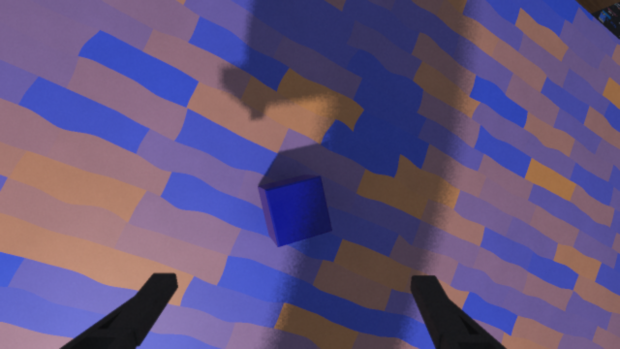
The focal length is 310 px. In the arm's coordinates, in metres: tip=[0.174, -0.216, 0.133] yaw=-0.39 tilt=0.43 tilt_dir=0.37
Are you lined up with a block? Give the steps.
Block: pixel (294, 208)
Spot straight below the gripper: (253, 221)
Gap right in the picture ≈ 0.025 m
Gap up in the picture ≈ 0.016 m
Picture right, in the arm's axes = (cos(yaw), sin(yaw)) = (cos(-0.39), sin(-0.39)) = (0.925, -0.380)
Picture up, in the arm's axes = (-sin(yaw), cos(yaw)) = (0.380, 0.925)
Move = gap right × picture right + gap up × picture up = 0.025 × (0.925, -0.380) + 0.016 × (0.380, 0.925) = (0.029, 0.005) m
Target = tip + move = (0.174, -0.216) + (0.029, 0.005) = (0.203, -0.211) m
Distance to move = √(0.029² + 0.005²) = 0.029 m
Lined up (within 0.02 m)? 0.029 ≥ 0.02, so no
